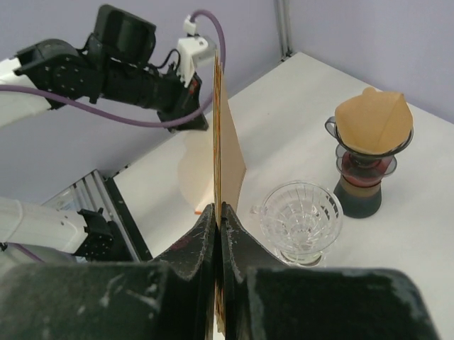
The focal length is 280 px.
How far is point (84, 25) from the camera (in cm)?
59.8
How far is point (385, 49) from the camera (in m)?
0.646
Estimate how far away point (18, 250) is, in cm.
71.3
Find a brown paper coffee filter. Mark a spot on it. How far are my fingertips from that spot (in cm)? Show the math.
Where the fingertips would meet: pixel (219, 210), depth ≈ 14.9 cm
Brown paper coffee filter: pixel (374, 120), depth ≈ 40.7 cm
Ahead = object depth − fingertip depth = 40.7 − 14.9 = 25.8 cm
Right of the fingertips ≈ 22.1 cm
Down from the fingertips ≈ -9.6 cm
Distance = √(ahead² + right² + down²) = √(25.8² + 22.1² + (-9.6)²) = 35.3 cm
